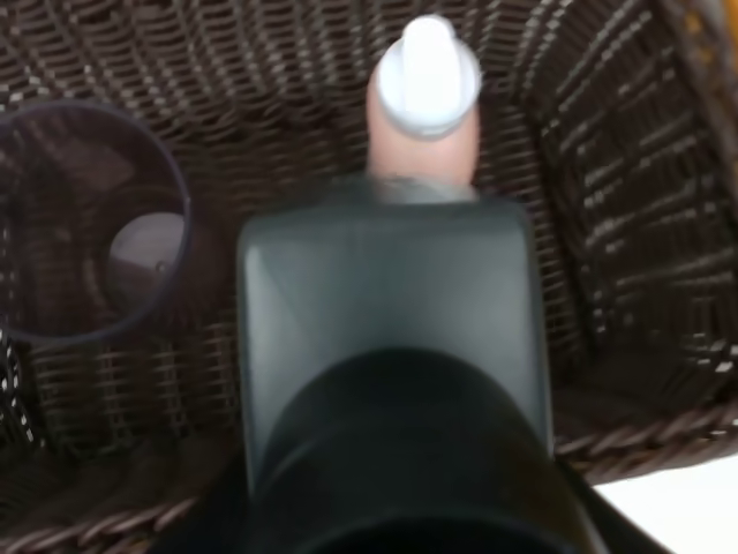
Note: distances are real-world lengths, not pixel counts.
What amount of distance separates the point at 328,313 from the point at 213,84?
8.57 inches

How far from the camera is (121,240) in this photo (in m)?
0.294

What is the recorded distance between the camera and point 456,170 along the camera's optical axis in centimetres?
20.4

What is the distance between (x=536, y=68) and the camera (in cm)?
29.1

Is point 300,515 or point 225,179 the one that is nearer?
point 300,515

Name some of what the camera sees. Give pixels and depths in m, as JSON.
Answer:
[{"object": "green bottle", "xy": [388, 300], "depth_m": 0.090}, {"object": "translucent cup", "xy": [84, 225], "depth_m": 0.290}]

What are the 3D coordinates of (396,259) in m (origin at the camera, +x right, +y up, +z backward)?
(0.003, 0.003, -0.090)

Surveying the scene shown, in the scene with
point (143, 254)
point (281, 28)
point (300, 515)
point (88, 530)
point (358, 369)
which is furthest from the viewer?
point (143, 254)

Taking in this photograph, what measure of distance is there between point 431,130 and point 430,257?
0.368ft

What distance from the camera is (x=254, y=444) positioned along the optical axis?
0.089m

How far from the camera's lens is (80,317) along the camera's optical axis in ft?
0.947

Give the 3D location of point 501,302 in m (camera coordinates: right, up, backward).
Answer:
(0.016, -0.003, -0.090)

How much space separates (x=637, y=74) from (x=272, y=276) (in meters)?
0.204

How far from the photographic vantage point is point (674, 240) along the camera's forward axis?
24.0cm

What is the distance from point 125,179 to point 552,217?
6.91 inches

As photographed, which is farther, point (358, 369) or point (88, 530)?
point (88, 530)

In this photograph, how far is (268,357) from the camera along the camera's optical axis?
89mm

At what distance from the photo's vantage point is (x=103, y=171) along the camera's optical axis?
0.260m
